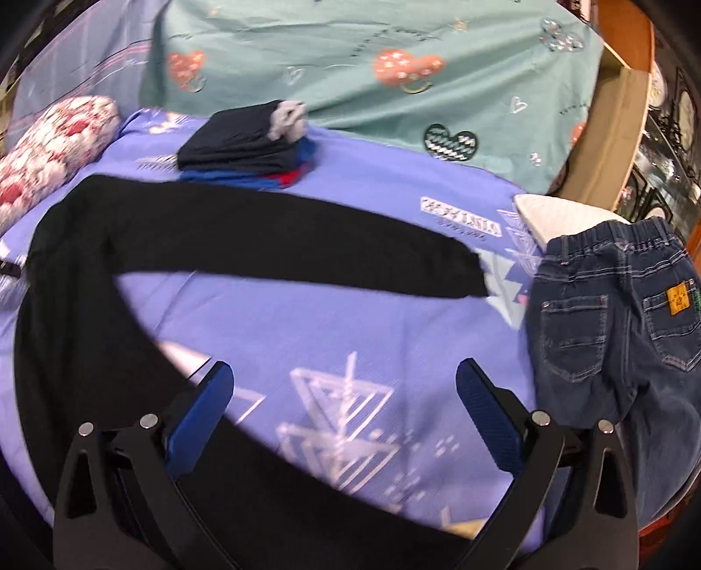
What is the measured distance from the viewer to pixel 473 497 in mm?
148

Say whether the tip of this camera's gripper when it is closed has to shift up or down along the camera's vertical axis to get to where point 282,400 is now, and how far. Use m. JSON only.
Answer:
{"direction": "down", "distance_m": 0.054}

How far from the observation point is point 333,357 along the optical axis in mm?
234

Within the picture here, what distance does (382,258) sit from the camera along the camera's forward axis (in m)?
0.336

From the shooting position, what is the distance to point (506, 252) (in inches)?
16.94

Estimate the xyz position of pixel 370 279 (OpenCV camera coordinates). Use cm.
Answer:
(2.8, -0.9, 31.1)

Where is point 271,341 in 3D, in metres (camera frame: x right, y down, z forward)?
(-0.068, 0.050, 0.235)

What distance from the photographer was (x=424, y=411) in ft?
0.681

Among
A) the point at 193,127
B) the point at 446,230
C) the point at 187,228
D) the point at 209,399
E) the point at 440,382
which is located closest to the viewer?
the point at 209,399

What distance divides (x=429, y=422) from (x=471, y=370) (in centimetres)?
13.0

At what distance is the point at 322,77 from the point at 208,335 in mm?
591

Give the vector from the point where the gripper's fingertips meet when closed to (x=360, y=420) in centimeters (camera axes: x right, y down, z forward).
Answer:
(1.0, 6.9, 6.6)

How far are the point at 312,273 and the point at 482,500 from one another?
0.934 feet

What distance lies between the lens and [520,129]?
50.1cm

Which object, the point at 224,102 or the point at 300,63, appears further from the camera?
the point at 224,102

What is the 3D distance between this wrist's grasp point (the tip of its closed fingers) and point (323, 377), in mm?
100

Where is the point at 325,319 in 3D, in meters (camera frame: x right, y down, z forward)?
(-0.021, 0.032, 0.262)

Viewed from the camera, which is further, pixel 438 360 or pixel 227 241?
pixel 227 241

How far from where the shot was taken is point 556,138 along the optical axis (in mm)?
484

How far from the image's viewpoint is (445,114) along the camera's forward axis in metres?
0.524

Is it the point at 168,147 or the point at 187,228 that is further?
the point at 168,147

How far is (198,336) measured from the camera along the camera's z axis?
0.723ft

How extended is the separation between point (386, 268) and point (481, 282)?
0.144m

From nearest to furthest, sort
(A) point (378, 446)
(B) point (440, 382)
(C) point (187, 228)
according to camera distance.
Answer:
1. (A) point (378, 446)
2. (B) point (440, 382)
3. (C) point (187, 228)

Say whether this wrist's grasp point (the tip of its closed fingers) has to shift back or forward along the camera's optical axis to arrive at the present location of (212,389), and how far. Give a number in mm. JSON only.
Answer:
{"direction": "back", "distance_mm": 40}

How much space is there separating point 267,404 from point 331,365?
0.066m

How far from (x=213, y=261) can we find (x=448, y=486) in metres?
0.322
